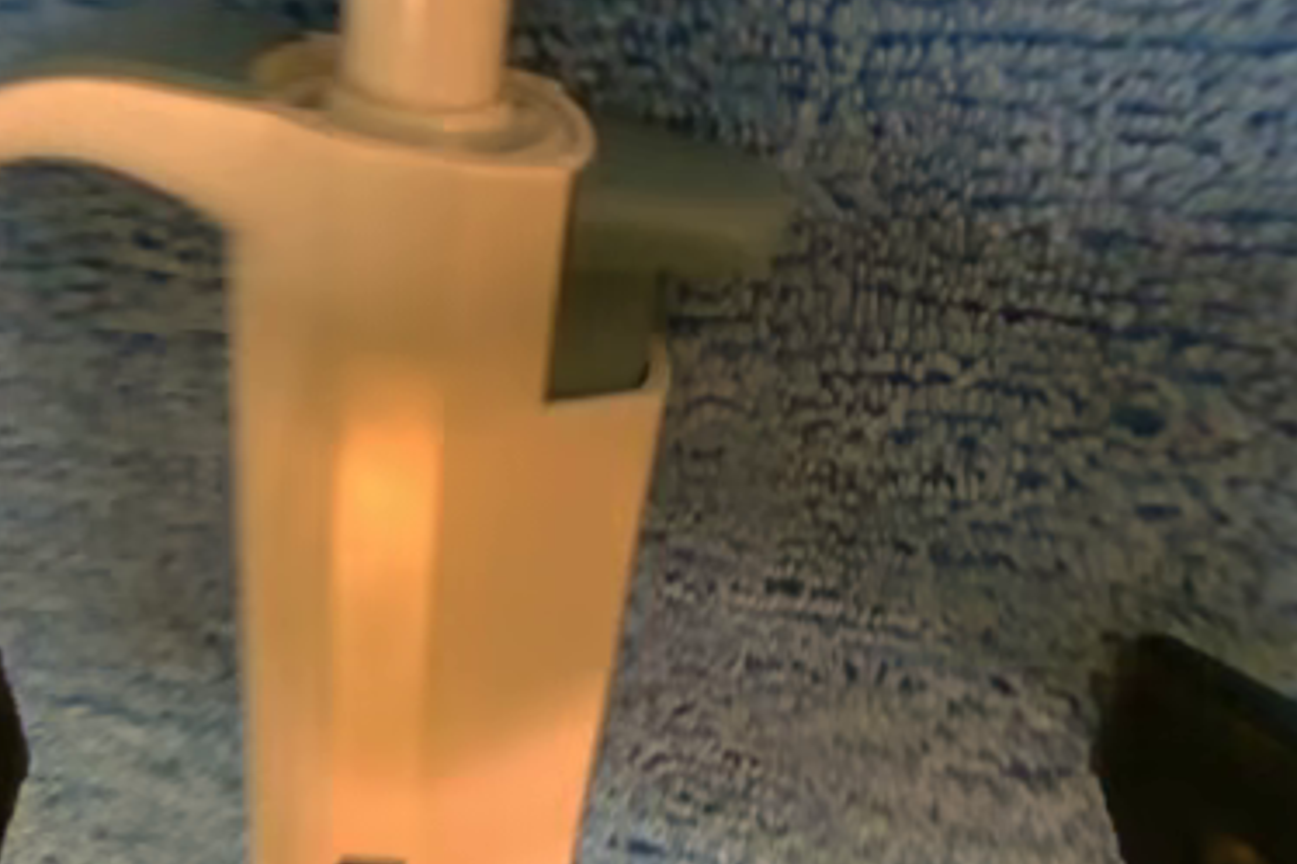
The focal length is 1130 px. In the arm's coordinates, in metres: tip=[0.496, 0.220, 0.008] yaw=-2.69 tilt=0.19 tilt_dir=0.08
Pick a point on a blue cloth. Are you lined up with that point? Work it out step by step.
Blue cloth: at (1180, 189)
Spot straight below the gripper: (533, 711)
Offset right in the image ≈ 0.045 m
Offset up in the image ≈ 0.045 m
Image right, in the arm's axes = (cos(yaw), sin(yaw)) = (cos(-2.69), sin(-2.69)) = (-0.900, -0.436)
Image up, in the arm's axes = (-sin(yaw), cos(yaw)) = (0.436, -0.900)
Move = offset right × image right + offset up × image up = 0.045 × (-0.900, -0.436) + 0.045 × (0.436, -0.900) = (-0.021, -0.060) m
Target = tip + move = (0.496, 0.220) + (-0.021, -0.060) = (0.475, 0.160) m
Distance to move = √((-0.021)² + (-0.060)²) = 0.064 m
Lined up (within 0.02 m)? 0.064 ≥ 0.02, so no
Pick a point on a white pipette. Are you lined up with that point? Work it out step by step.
White pipette: at (435, 539)
Spot straight below the gripper: (533, 711)
Offset right in the image ≈ -0.003 m
Offset up in the image ≈ 0.026 m
Image right, in the arm's axes = (cos(yaw), sin(yaw)) = (cos(-2.69), sin(-2.69)) = (-0.900, -0.436)
Image up, in the arm's axes = (-sin(yaw), cos(yaw)) = (0.436, -0.900)
Move = offset right × image right + offset up × image up = -0.003 × (-0.900, -0.436) + 0.026 × (0.436, -0.900) = (0.014, -0.022) m
Target = tip + move = (0.496, 0.220) + (0.014, -0.022) = (0.510, 0.198) m
Distance to move = √(0.014² + (-0.022)²) = 0.026 m
Lined up (within 0.02 m)? 0.026 ≥ 0.02, so no
